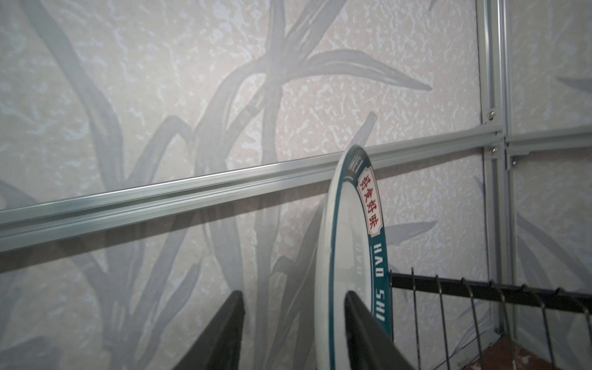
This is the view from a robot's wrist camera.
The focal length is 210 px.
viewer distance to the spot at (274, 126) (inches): 10.6
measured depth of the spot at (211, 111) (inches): 9.5
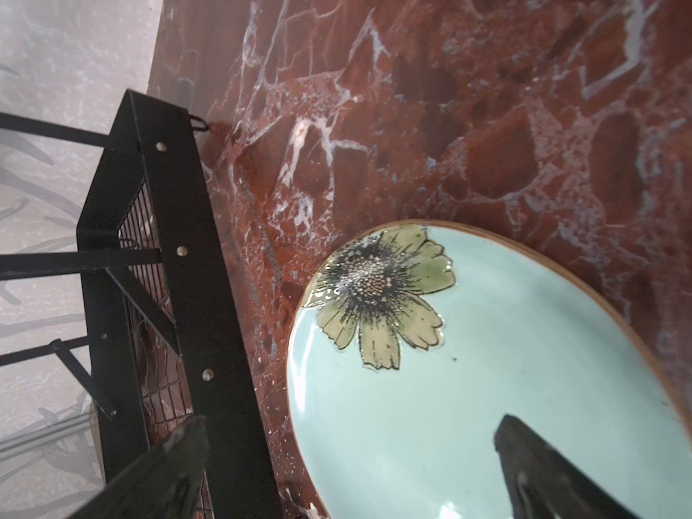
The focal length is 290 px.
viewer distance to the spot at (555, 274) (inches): 4.3
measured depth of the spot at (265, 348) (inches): 10.5
